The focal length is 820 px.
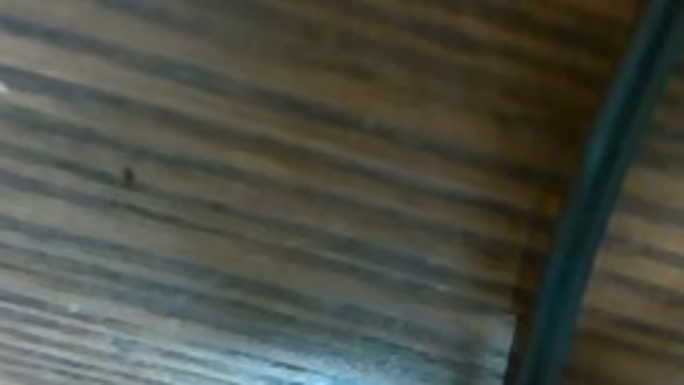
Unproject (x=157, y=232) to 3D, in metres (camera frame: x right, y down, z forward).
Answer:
(-0.016, 0.004, 0.077)

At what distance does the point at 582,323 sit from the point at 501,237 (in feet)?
0.039

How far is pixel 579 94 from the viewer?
0.063 m

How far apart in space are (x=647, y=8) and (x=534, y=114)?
0.038ft

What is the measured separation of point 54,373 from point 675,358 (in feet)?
0.202

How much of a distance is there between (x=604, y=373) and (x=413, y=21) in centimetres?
3.8

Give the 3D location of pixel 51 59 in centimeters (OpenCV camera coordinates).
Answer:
(-2.2, -1.0, 7.1)

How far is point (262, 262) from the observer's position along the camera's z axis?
7.6cm

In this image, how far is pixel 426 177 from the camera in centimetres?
6.9

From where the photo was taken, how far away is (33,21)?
2.73 inches

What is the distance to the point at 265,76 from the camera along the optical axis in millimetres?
67

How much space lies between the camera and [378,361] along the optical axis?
0.079m

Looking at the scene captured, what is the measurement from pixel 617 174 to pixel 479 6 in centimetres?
1.7

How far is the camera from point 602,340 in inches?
2.87

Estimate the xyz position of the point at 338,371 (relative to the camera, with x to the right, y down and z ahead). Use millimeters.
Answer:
(0, 17, 80)

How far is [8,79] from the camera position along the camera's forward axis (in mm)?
72

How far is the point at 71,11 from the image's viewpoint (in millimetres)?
68

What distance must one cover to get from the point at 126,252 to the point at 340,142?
0.92 inches
